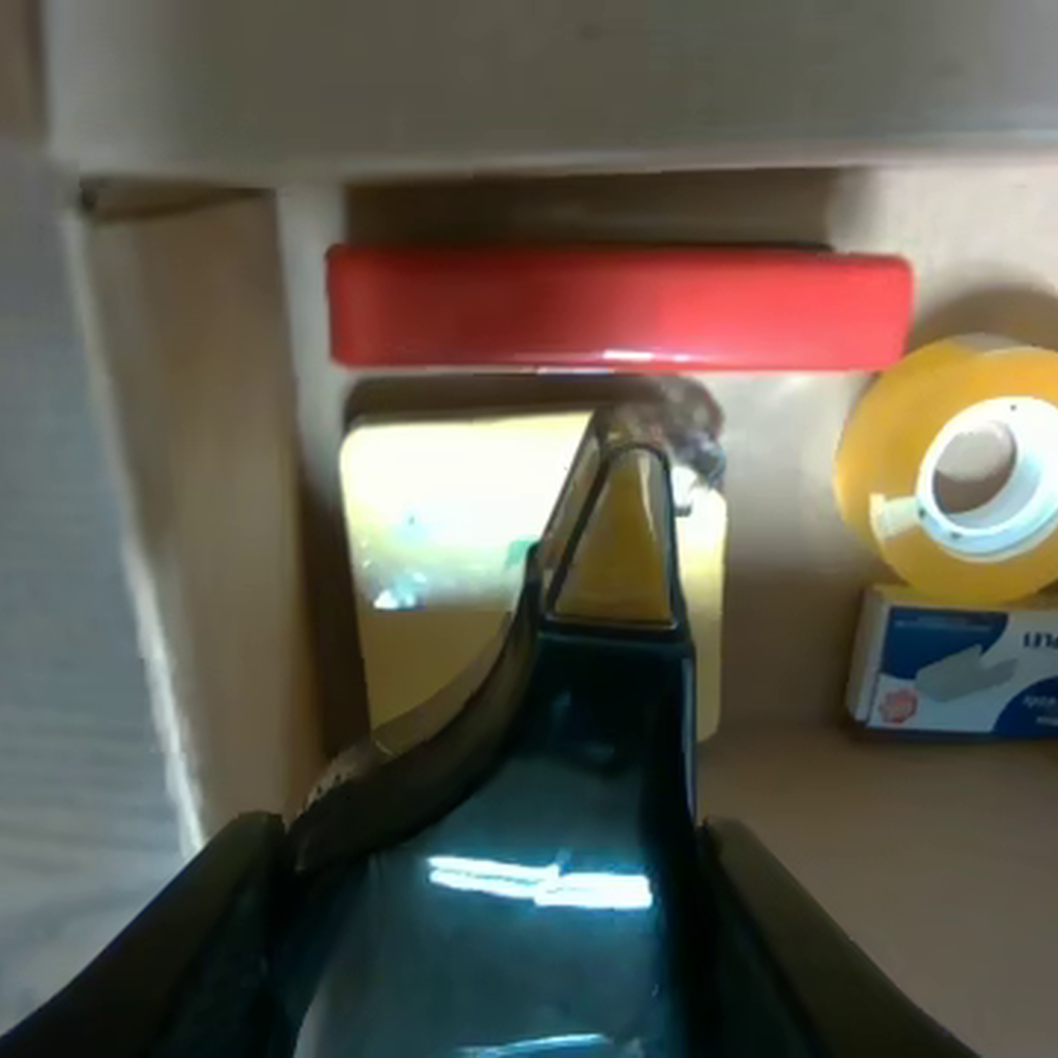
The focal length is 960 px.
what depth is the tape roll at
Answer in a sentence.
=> The tape roll lies at roughly 19.0 cm from the camera.
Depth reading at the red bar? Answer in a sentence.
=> The red bar is at a depth of 16.5 cm.
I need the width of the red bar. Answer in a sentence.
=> From the image, the width of the red bar is estimated at 2.0 cm.
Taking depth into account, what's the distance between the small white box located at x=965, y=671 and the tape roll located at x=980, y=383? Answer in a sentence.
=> Going straight from the small white box located at x=965, y=671 to the tape roll located at x=980, y=383 covers 6.7 cm.
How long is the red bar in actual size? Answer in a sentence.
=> Tip to tip, the red bar measures about 10.0 cm.
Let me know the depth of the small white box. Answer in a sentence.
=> Relative to the camera, the small white box sits at a depth of 21.5 cm.
